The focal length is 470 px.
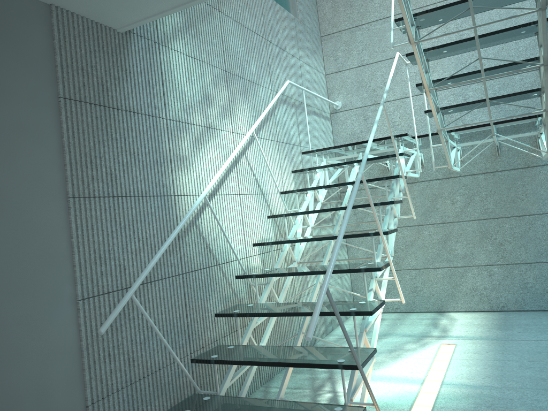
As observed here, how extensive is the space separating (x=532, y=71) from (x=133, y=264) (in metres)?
3.64

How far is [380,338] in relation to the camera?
12.2 feet

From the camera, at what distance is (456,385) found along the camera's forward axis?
2629 mm

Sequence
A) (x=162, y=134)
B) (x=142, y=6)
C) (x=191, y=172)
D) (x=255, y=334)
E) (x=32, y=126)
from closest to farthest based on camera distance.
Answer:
(x=32, y=126), (x=142, y=6), (x=162, y=134), (x=191, y=172), (x=255, y=334)

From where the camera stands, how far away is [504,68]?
2.92 metres

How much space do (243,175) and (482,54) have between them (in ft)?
8.41

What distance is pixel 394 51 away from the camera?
14.9 feet

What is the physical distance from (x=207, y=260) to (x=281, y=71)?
188 cm

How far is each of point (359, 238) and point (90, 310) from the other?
322 centimetres

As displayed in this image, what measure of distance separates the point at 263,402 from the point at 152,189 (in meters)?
1.10

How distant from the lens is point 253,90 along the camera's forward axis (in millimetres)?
3389

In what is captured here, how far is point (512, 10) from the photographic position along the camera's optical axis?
4.09 m

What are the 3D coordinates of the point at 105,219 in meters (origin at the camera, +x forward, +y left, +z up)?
(2.02, 0.72, -0.13)

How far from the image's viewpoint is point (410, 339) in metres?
3.62

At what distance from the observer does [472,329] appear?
145 inches

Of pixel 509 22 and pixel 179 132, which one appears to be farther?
pixel 509 22

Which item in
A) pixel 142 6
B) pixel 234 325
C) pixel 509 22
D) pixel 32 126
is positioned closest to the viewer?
pixel 32 126

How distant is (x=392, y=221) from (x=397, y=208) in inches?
9.6

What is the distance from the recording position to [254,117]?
11.0 ft

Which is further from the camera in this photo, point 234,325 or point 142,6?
point 234,325

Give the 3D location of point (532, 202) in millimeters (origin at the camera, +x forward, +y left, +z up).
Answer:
(4014, -2190, -110)

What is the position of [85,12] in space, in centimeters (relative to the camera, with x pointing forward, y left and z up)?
(203, 80, 75)

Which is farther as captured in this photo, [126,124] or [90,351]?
[126,124]
